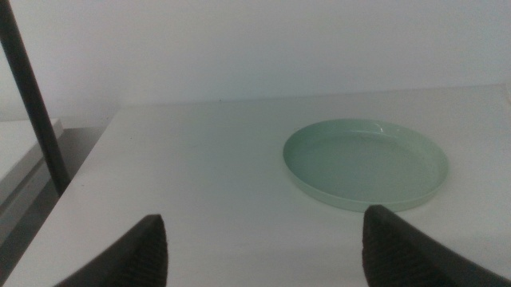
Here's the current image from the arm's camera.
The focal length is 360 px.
Q1. Sideways and up-down adjustment to point the claw at the dark pole at [13, 46], in inches?
A1. left: 9 / up: 1

Q2. How far must you still advance to be level with the mint green bowl at [362, 163], in inches?
A2. 12

Q3. so is the mint green bowl at [362, 163] left of the tool tip or what
A3. No.

